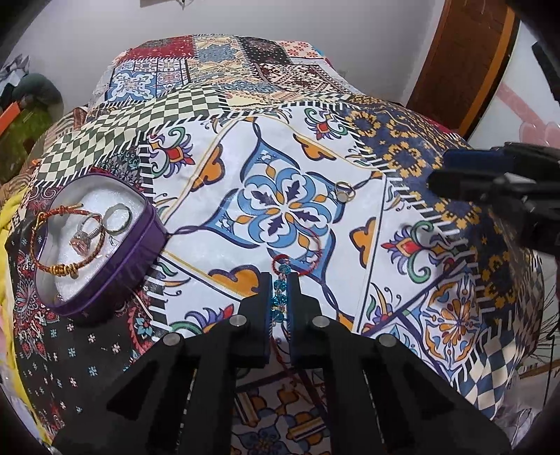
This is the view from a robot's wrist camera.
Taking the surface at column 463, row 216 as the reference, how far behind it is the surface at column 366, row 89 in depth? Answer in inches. 57.9 inches
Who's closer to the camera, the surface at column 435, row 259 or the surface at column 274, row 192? the surface at column 435, row 259
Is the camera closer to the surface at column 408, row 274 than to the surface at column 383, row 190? yes
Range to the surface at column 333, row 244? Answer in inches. 5.7 inches
